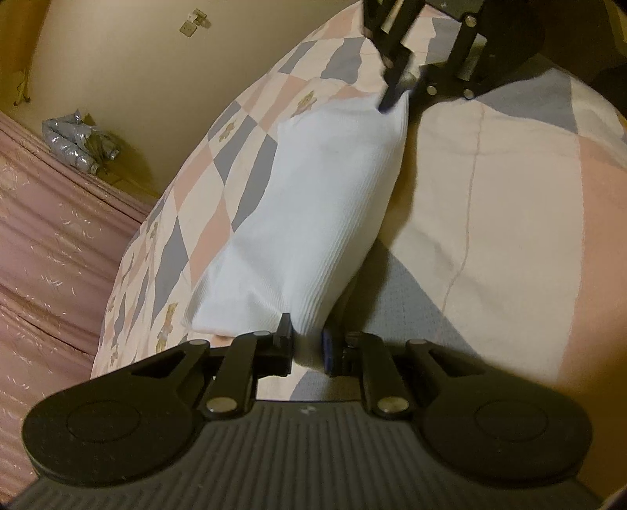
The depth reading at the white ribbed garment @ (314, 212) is 170 mm.
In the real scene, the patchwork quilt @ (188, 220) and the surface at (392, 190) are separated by 444 mm, point to point.
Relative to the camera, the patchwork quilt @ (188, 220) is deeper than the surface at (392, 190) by 350 mm.
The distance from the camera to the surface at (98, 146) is 1635 mm.
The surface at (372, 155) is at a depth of 164 mm.
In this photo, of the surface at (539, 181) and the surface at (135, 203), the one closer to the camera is the surface at (539, 181).
